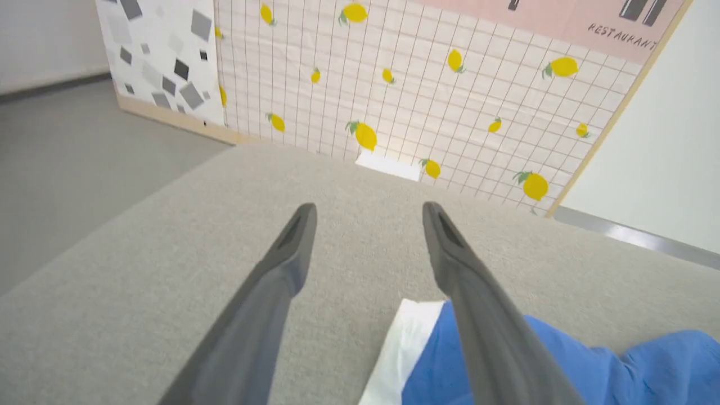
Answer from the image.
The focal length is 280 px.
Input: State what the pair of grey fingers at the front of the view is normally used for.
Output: They are normally used for gripping and holding objects.
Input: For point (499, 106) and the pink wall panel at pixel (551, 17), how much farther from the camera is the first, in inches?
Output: 5.2 in.
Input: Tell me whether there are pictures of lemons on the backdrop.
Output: Yes, yellow lemons are scattered across the backdrop's grid pattern.
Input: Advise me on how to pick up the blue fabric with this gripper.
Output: Pinch a raised fold of the fabric between the fingers and lift it slowly so it doesn't slip or snag.
